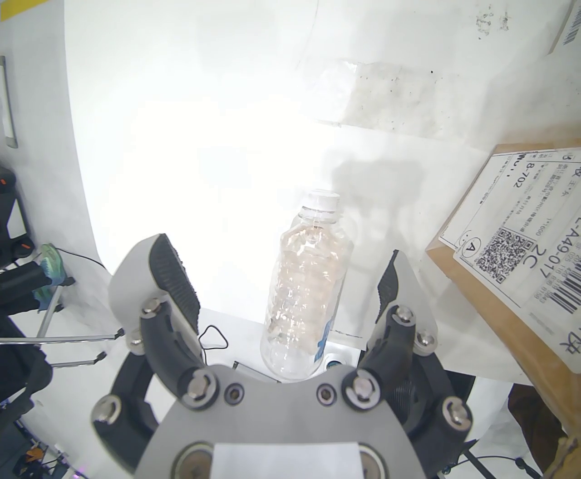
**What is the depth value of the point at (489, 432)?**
Its depth is about 110 cm.

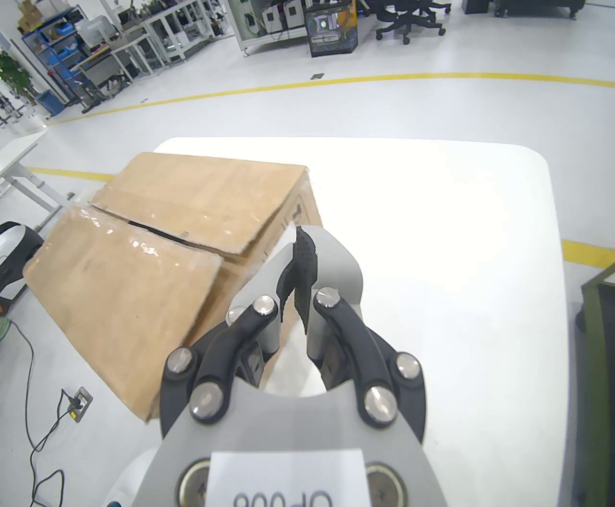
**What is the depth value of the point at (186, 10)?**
Its depth is about 384 cm.

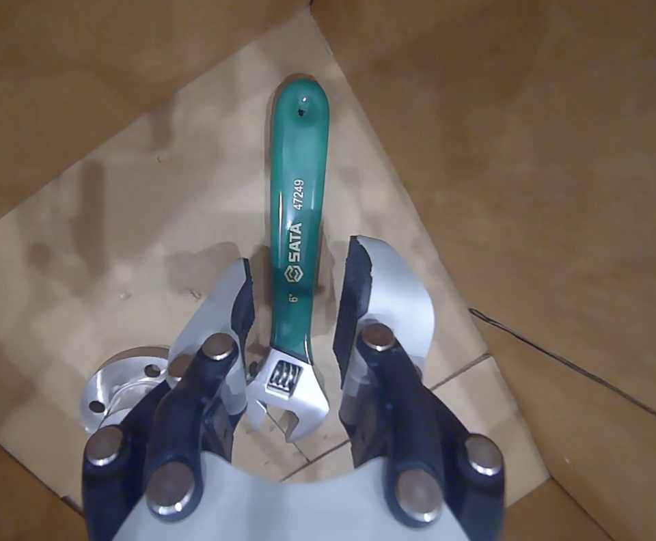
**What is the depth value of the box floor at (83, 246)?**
Its depth is about 12 cm.

